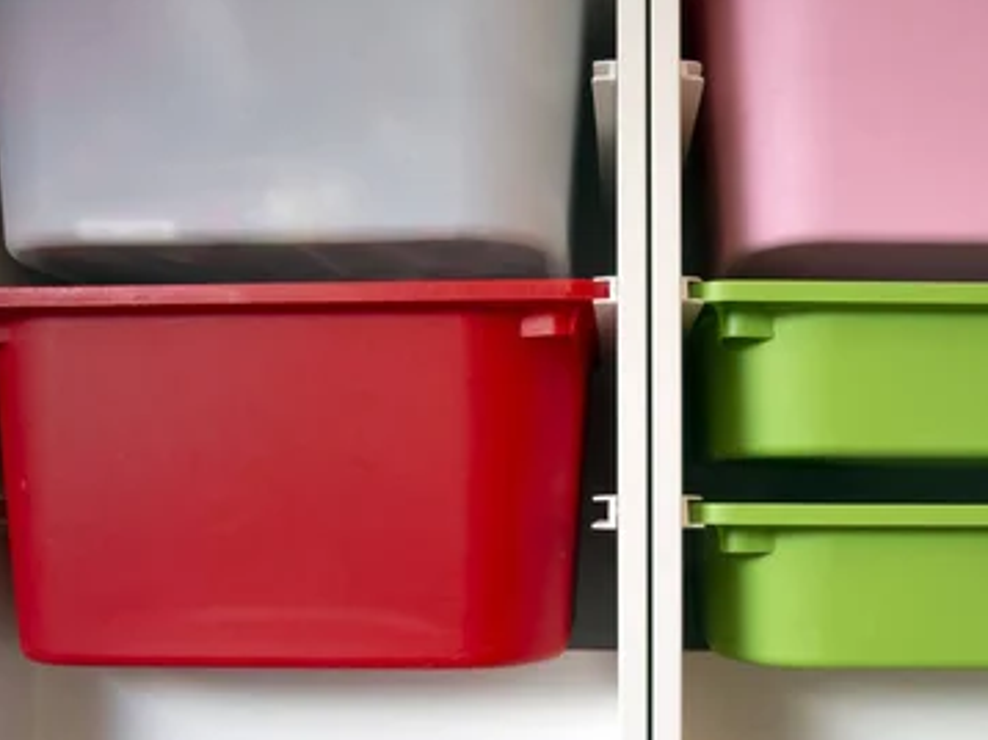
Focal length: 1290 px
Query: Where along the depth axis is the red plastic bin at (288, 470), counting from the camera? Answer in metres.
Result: 0.778 m
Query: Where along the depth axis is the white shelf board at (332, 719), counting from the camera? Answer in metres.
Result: 0.877 m
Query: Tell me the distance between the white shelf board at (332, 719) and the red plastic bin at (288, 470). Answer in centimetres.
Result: 19.3 cm
